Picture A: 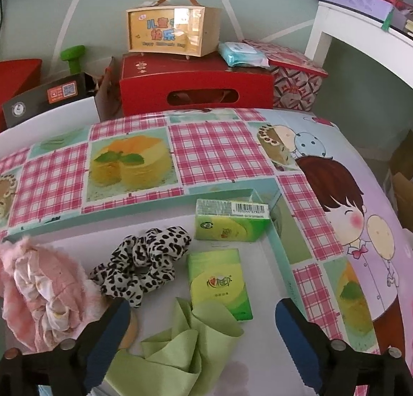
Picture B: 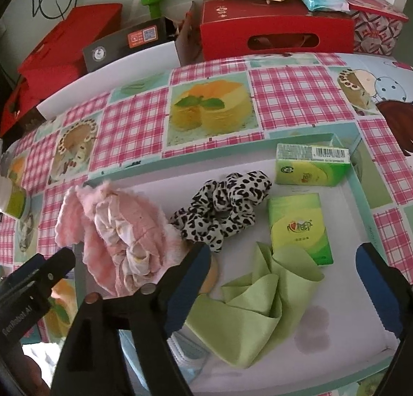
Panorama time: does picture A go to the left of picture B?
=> no
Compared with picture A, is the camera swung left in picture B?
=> yes
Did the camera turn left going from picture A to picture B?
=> yes
